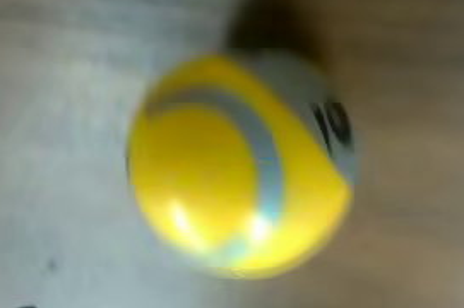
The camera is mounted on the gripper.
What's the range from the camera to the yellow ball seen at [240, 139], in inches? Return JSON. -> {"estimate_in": 4.7}
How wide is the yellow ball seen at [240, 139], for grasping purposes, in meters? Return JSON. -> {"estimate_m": 0.054}
